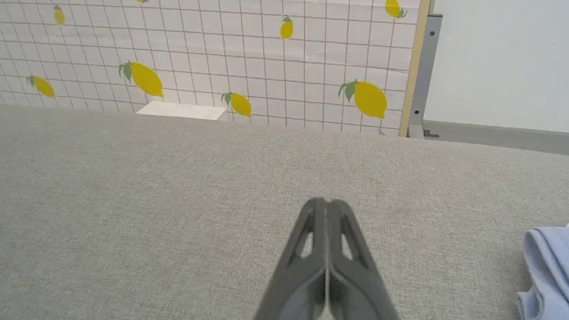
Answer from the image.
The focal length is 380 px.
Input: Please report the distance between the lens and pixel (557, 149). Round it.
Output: 101cm
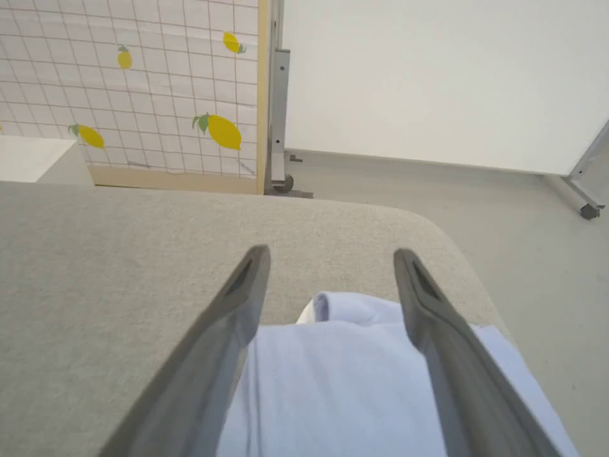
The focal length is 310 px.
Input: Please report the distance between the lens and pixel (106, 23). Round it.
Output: 64cm
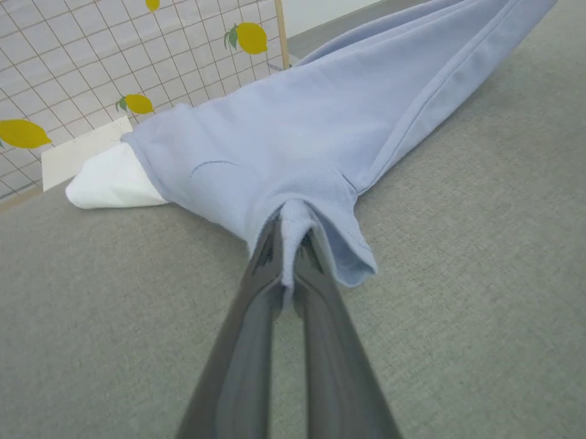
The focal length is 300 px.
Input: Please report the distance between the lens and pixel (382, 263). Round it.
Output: 19cm
